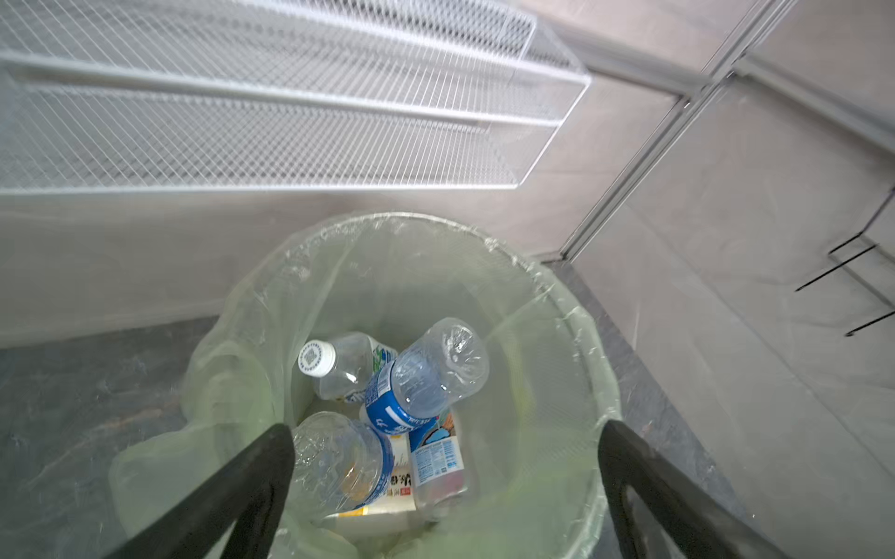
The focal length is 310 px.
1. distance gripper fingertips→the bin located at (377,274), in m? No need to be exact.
Around 0.24 m.
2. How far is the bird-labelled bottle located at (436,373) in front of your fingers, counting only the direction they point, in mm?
Around 150 mm.
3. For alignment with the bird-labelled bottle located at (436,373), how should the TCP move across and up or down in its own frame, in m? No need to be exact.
Left 0.01 m / down 0.12 m.
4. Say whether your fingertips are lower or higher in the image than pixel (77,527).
Higher.
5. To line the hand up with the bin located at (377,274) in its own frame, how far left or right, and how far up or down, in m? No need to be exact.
Left 0.07 m / down 0.06 m.
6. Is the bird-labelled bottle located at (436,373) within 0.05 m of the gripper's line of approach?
No.
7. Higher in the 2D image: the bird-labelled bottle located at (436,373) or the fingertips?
The bird-labelled bottle located at (436,373).
